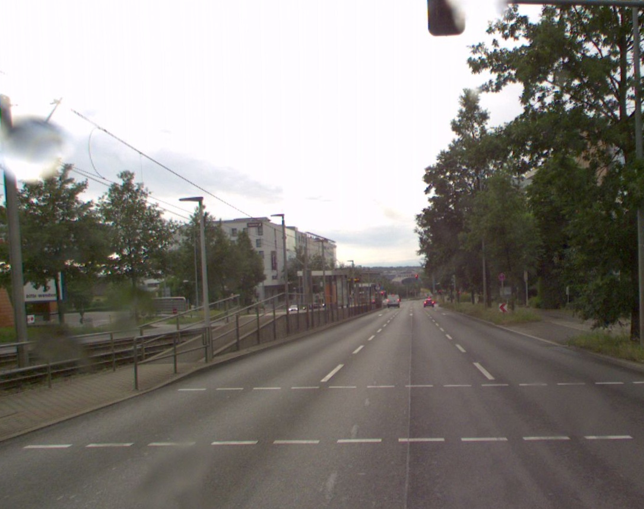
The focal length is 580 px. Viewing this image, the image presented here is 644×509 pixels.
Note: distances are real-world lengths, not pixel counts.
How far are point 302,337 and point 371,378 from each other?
46.3ft

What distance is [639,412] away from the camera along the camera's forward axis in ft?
23.0

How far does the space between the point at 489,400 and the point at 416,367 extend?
4.49 m

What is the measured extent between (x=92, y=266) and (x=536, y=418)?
42.7m

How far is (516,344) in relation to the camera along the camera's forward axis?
1867 centimetres

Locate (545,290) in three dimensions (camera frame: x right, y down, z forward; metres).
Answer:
(20.26, 3.14, 49.43)

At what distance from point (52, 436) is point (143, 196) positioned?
51.3 metres

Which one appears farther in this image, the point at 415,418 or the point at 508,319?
the point at 508,319

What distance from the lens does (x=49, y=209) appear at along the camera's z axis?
43.7 metres

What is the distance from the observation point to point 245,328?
20899 millimetres

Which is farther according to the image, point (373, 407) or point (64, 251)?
point (64, 251)

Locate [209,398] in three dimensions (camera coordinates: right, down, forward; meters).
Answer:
(-1.79, 2.36, 9.68)

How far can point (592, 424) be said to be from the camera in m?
6.51

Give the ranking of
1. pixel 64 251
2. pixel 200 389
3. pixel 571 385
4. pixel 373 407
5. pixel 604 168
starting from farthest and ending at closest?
pixel 64 251 → pixel 604 168 → pixel 200 389 → pixel 571 385 → pixel 373 407

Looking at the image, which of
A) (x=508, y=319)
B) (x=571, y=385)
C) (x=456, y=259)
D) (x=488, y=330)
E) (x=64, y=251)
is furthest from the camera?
(x=456, y=259)

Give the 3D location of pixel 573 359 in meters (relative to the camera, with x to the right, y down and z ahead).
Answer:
(6.32, 2.58, 13.49)

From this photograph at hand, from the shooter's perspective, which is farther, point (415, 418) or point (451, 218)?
point (451, 218)

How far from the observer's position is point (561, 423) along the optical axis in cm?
658

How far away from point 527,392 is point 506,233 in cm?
2859

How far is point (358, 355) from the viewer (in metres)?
16.2

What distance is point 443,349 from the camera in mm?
17674

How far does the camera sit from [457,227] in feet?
143

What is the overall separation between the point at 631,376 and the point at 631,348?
3.18 meters
